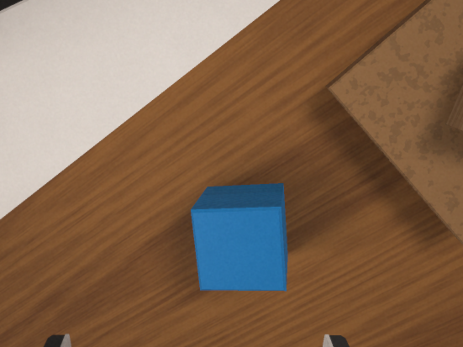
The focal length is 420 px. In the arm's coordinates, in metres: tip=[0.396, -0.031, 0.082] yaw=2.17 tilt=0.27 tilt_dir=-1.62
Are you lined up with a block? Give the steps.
Block: at (241, 238)
Going straight down, the gripper lands at: (227, 255)
Gap right in the picture ≈ 0.006 m
Gap up in the picture ≈ 0.009 m
Picture right, in the arm's axes = (cos(yaw), sin(yaw)) = (cos(2.17), sin(2.17)) = (-0.564, 0.826)
Picture up, in the arm's axes = (-sin(yaw), cos(yaw)) = (-0.826, -0.564)
Move = gap right * picture right + gap up * picture up = 0.006 * (-0.564, 0.826) + 0.009 * (-0.826, -0.564) = (-0.011, 0.000) m
New position = tip + move = (0.396, -0.031) + (-0.011, 0.000) = (0.385, -0.031) m
Distance to move = sqrt((-0.011)^2 + 0.000^2) = 0.011 m
Lined up (within 0.02 m)? 0.011 < 0.02, so yes
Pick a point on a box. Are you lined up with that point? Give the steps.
Box: at (422, 102)
Going straight down, the gripper lands at: (227, 255)
Gap right in the picture ≈ 0.079 m
Gap up in the picture ≈ 0.071 m
Picture right, in the arm's axes = (cos(yaw), sin(yaw)) = (cos(2.17), sin(2.17)) = (-0.564, 0.826)
Picture up, in the arm's axes = (-sin(yaw), cos(yaw)) = (-0.826, -0.564)
Move = gap right * picture right + gap up * picture up = 0.079 * (-0.564, 0.826) + 0.071 * (-0.826, -0.564) = (-0.103, 0.025) m
New position = tip + move = (0.396, -0.031) + (-0.103, 0.025) = (0.293, -0.006) m
Distance to move = sqrt((-0.103)^2 + 0.025^2) = 0.106 m
Lined up (within 0.02 m)? 0.106 >= 0.02, so no
